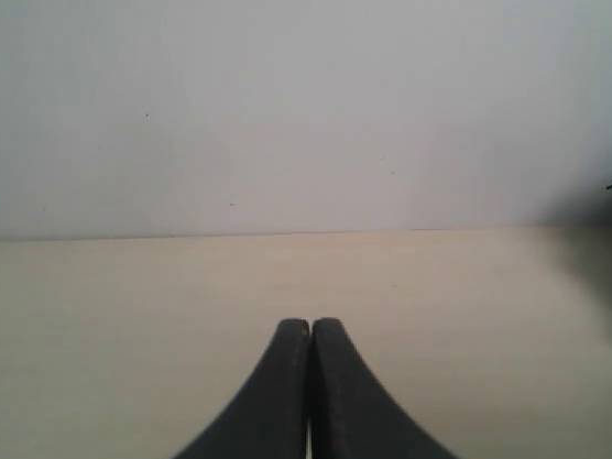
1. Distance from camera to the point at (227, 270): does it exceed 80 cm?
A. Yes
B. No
B.
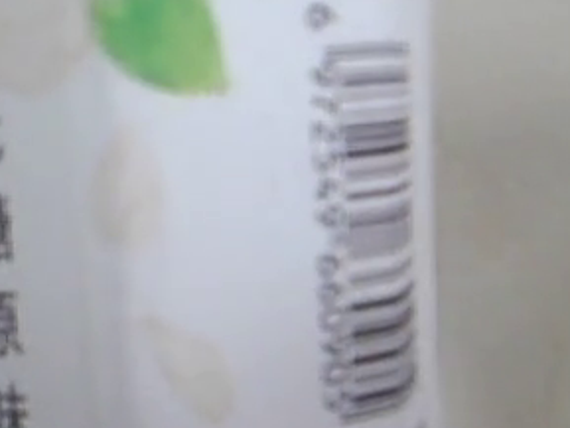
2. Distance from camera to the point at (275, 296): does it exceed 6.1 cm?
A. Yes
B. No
A.
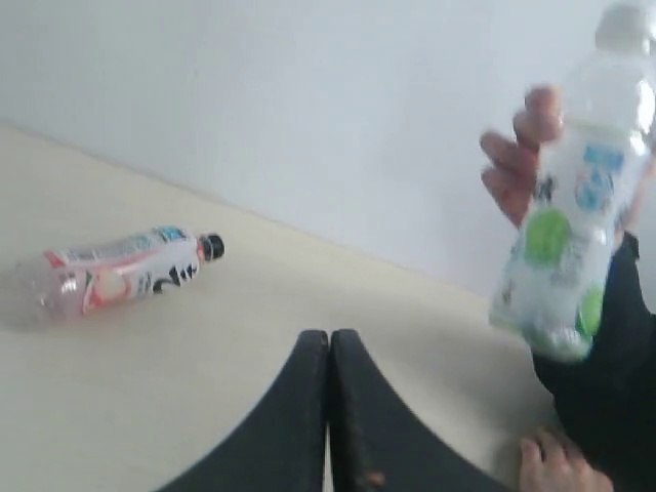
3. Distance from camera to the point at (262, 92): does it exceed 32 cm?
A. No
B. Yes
B.
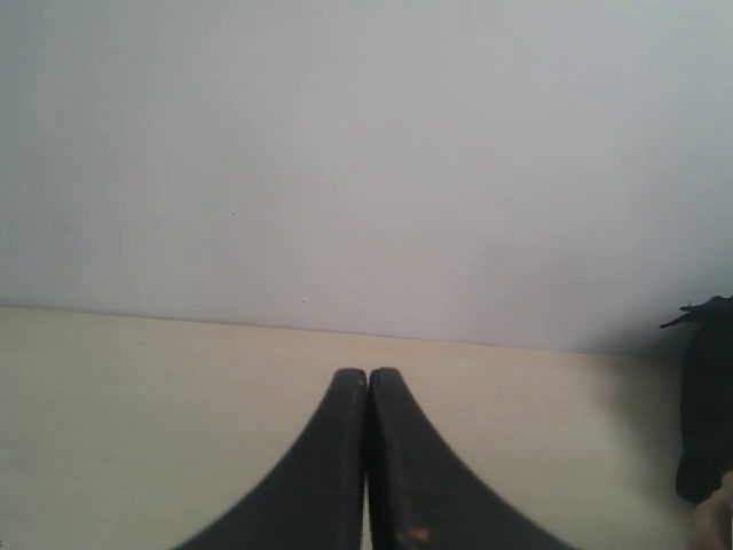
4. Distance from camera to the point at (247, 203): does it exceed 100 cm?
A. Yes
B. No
B.
